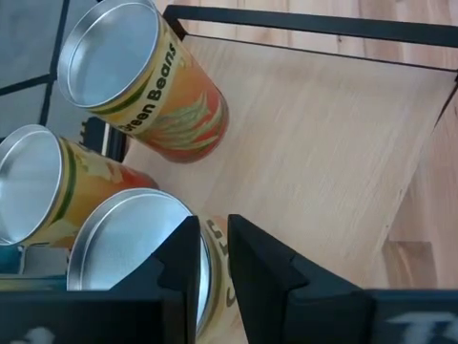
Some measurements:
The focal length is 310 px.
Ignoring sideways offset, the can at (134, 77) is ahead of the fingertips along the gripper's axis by 0.058 metres.
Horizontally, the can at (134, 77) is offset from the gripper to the left.
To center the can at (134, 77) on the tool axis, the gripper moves 0.034 metres to the left and 0.049 metres up.
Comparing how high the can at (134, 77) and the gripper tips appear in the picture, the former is higher.
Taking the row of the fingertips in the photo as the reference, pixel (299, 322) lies below it.
